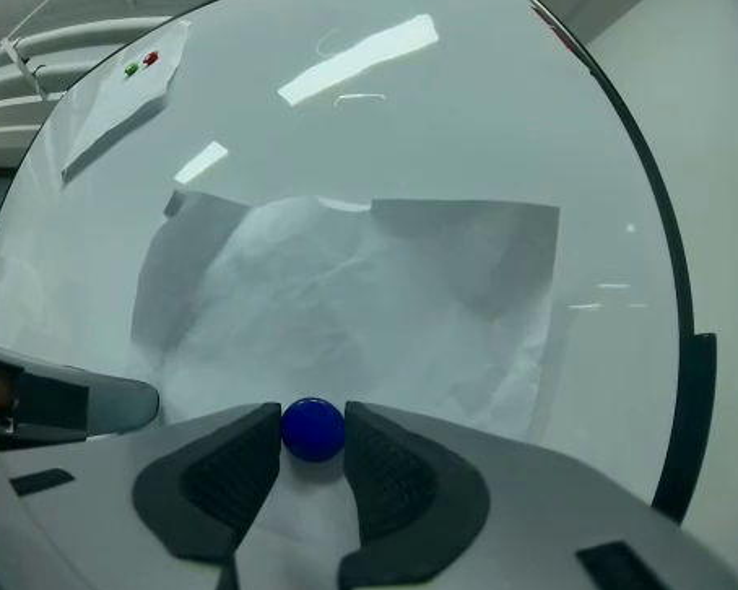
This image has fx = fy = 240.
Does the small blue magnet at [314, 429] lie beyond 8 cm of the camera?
Yes
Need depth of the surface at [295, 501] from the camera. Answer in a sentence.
The camera's distance to the surface at [295, 501] comes out to 9.6 cm.
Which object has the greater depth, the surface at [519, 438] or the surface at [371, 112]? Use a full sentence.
In this photo, of the surface at [519, 438] and the surface at [371, 112], the more distant one is the surface at [371, 112].
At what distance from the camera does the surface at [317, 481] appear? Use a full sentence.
The distance from the camera to the surface at [317, 481] is 9.8 cm.
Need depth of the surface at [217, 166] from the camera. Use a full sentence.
From the viewpoint of this photo, the surface at [217, 166] is 13.2 cm away.
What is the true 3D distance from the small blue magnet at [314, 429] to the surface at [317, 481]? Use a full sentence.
The vector from the small blue magnet at [314, 429] to the surface at [317, 481] has a length of 2.5 cm.
